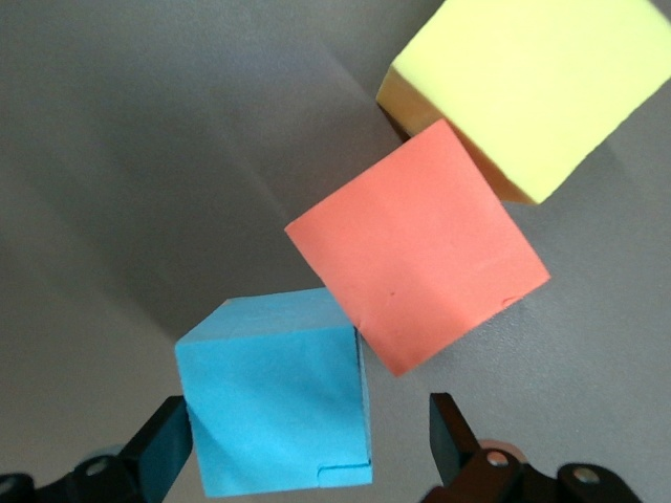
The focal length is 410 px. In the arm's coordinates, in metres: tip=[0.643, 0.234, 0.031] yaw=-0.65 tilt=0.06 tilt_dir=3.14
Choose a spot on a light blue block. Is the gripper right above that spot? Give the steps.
Light blue block: pixel (271, 366)
Going straight down, the gripper lands at: (311, 400)
Offset right in the image ≈ -0.010 m
Offset up in the image ≈ 0.026 m
Image right, in the arm's axes = (cos(yaw), sin(yaw)) = (cos(-0.65), sin(-0.65)) = (0.796, -0.605)
Image up, in the arm's axes = (-sin(yaw), cos(yaw)) = (0.605, 0.796)
Move = offset right * image right + offset up * image up = -0.010 * (0.796, -0.605) + 0.026 * (0.605, 0.796) = (0.008, 0.027) m
Target = tip + move = (0.643, 0.234) + (0.008, 0.027) = (0.651, 0.261) m
Distance to move = sqrt(0.008^2 + 0.027^2) = 0.028 m
Lined up (within 0.02 m)? 0.028 >= 0.02, so no
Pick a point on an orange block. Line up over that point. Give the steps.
Orange block: pixel (420, 254)
Going straight down, the gripper lands at: (311, 400)
Offset right in the image ≈ 0.039 m
Offset up in the image ≈ 0.064 m
Image right, in the arm's axes = (cos(yaw), sin(yaw)) = (cos(-0.65), sin(-0.65)) = (0.796, -0.605)
Image up, in the arm's axes = (-sin(yaw), cos(yaw)) = (0.605, 0.796)
Move = offset right * image right + offset up * image up = 0.039 * (0.796, -0.605) + 0.064 * (0.605, 0.796) = (0.070, 0.027) m
Target = tip + move = (0.643, 0.234) + (0.070, 0.027) = (0.713, 0.261) m
Distance to move = sqrt(0.070^2 + 0.027^2) = 0.075 m
Already lined up (within 0.02 m)? 0.075 >= 0.02, so no
